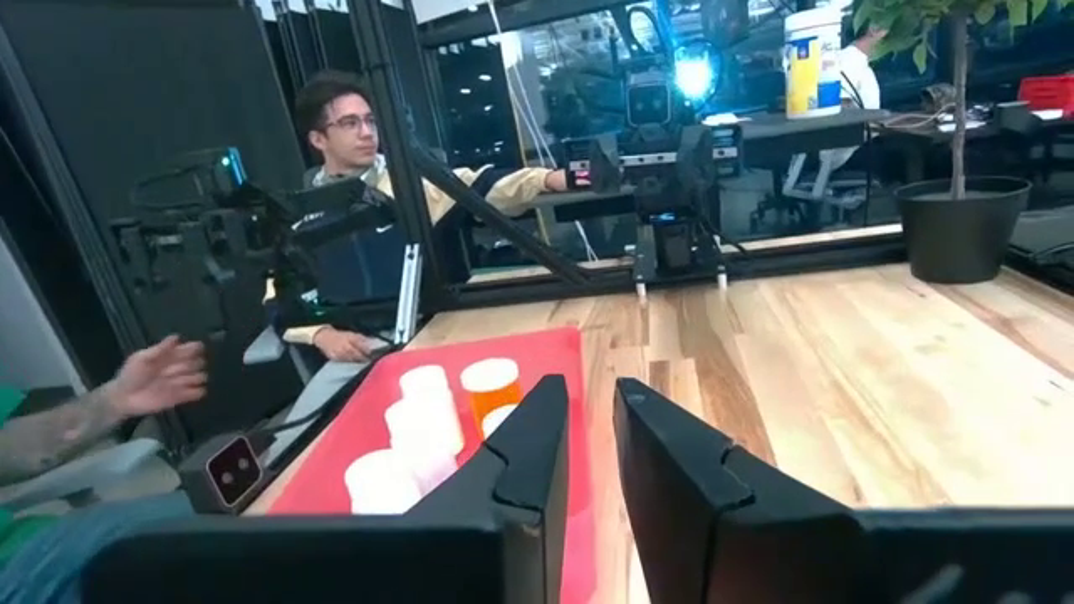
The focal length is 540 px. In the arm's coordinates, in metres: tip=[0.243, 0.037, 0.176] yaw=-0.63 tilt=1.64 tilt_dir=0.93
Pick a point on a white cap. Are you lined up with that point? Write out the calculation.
White cap: at (490, 374)
Going straight down, the gripper lands: below the image
Error right in the image ≈ -0.078 m
Error up in the image ≈ 0.292 m
Image right, in the arm's axes = (cos(yaw), sin(yaw)) = (cos(-0.63), sin(-0.63)) = (0.808, -0.589)
Image up, in the arm's axes = (-sin(yaw), cos(yaw)) = (0.589, 0.808)
Move = error right × image right + error up × image up = -0.078 × (0.808, -0.589) + 0.292 × (0.589, 0.808) = (0.109, 0.282) m
New position = tip + move = (0.243, 0.037) + (0.109, 0.282) = (0.352, 0.319) m
Length of the move = √(0.109² + 0.282²) = 0.302 m
Lined up (within 0.02 m)? 0.302 ≥ 0.02, so no
